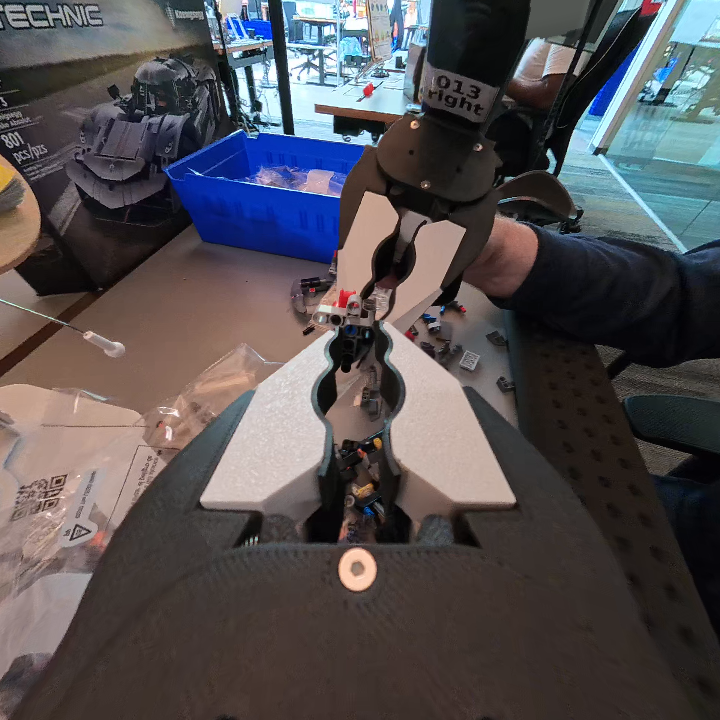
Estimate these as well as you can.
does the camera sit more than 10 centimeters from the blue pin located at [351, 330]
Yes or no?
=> yes
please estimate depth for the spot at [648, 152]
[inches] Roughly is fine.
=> ~122 inches
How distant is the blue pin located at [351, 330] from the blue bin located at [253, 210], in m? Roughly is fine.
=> ~0.35 meters
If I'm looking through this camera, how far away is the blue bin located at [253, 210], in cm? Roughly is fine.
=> ~41 centimeters
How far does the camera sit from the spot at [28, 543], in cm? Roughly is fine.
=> ~15 centimeters
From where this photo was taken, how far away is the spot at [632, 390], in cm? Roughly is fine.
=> ~126 centimeters
